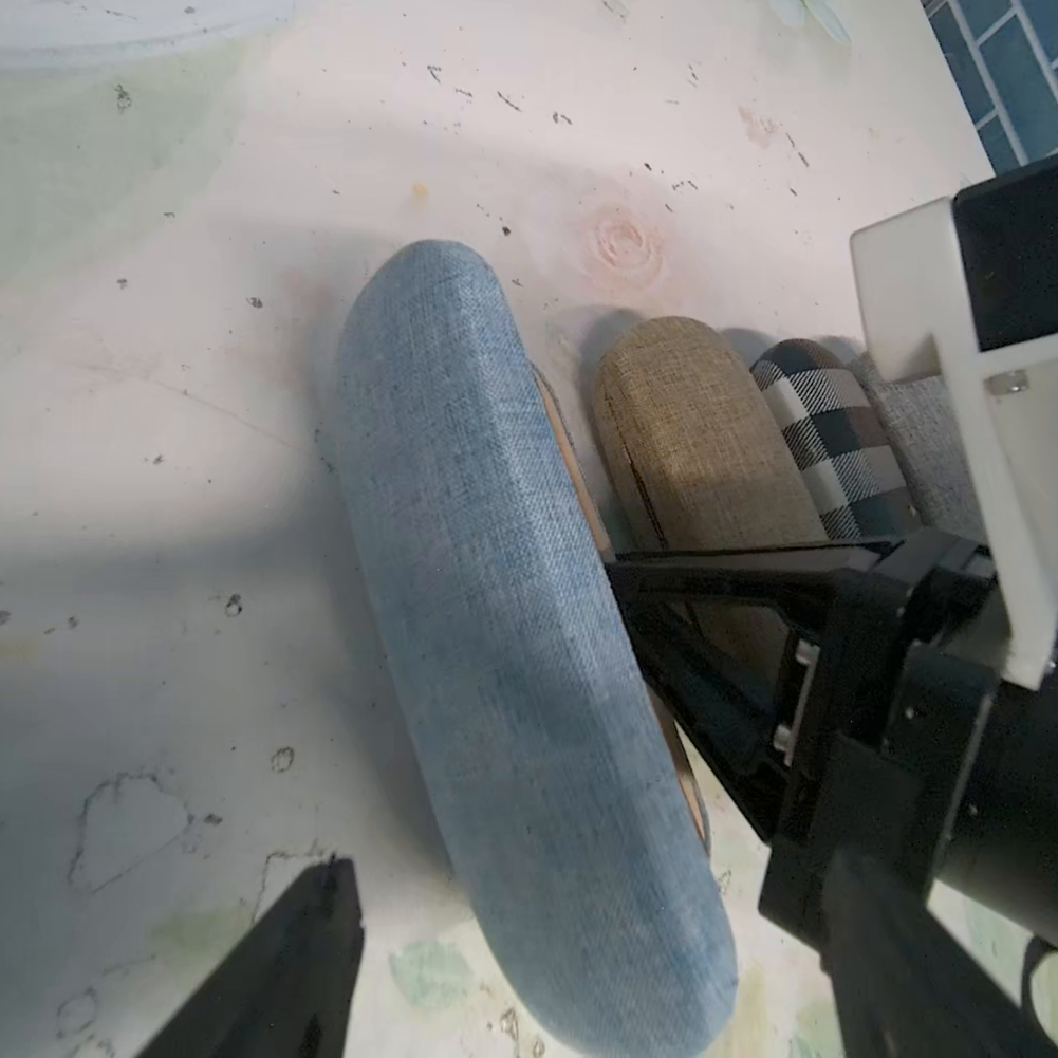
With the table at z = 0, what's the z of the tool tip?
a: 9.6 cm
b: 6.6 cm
a
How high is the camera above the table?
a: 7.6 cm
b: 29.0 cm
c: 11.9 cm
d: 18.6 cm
d
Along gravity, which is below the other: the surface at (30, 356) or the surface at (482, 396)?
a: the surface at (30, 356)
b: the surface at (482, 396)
a
